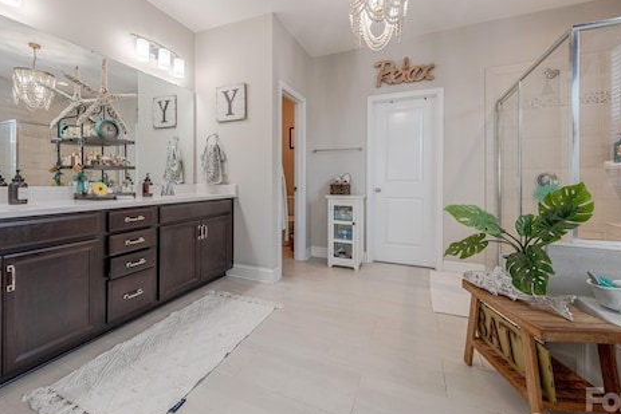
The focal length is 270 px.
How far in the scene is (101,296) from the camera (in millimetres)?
1711

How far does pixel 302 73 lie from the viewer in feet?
11.1

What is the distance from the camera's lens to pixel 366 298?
2.56 m

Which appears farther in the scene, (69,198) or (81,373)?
(69,198)

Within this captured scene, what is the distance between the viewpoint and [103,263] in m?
1.72

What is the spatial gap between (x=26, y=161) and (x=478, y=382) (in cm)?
304

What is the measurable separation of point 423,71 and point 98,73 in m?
3.34

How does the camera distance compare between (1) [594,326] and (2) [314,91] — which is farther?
(2) [314,91]

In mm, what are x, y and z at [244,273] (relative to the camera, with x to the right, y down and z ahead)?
(-738, 690, 2946)

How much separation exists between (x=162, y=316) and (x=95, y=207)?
38.4 inches

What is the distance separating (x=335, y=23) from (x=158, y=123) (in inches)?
86.4

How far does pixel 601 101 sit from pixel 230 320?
12.3ft

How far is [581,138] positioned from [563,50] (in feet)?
2.70

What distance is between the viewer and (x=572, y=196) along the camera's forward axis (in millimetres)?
1257

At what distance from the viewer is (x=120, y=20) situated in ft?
6.89

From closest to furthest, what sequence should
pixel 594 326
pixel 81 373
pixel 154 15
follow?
1. pixel 594 326
2. pixel 81 373
3. pixel 154 15

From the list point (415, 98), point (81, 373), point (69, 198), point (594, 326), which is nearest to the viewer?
point (594, 326)

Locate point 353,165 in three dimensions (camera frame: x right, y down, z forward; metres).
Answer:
(0.54, -0.59, 3.60)

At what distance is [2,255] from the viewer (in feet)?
4.03

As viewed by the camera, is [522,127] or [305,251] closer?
[522,127]

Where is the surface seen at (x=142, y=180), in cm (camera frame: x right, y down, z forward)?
(-163, -28, 247)

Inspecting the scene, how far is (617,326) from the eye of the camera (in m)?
1.25

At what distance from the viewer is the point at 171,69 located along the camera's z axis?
8.52 ft
